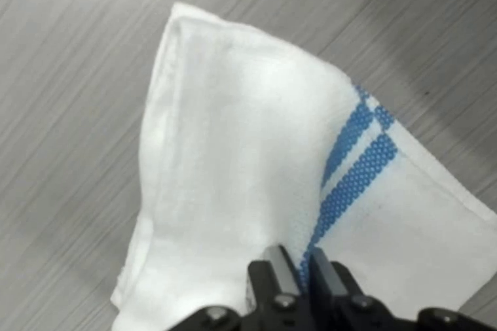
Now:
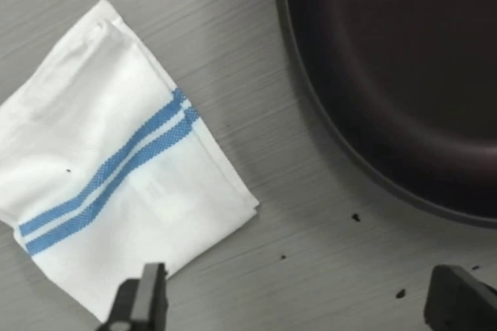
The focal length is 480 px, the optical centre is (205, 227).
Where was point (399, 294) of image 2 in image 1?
out of view
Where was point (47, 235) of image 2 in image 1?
out of view
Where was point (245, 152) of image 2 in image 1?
[469, 123]
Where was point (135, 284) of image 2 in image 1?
on the gripper
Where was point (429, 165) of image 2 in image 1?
out of view
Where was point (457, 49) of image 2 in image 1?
out of view
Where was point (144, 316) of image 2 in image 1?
on the gripper
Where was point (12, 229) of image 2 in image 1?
out of view
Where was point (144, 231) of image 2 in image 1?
hidden
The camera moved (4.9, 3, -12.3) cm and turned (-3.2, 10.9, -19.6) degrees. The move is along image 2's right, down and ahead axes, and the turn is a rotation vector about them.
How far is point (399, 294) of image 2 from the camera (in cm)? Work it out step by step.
In image 1: out of view, so can't triangulate
Depth: about 36.6 cm
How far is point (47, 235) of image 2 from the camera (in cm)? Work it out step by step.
In image 1: out of view, so can't triangulate
Depth: about 34.0 cm
